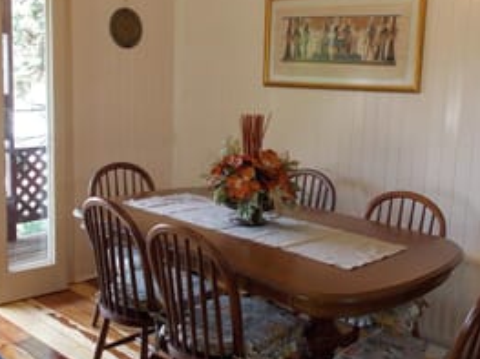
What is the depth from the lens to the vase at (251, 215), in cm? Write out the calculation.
Opposite edges: (235, 214), (264, 215)
Actual size across the line of sight ≈ 13.2 cm
Size in the image = √((264 - 235)² + (215 - 214)²) = 29 px
Focal length ≈ 570 px
Distance from the camera = focal length · actual size / size in the image = 570 · 13.2 / 29 = 259.4 cm
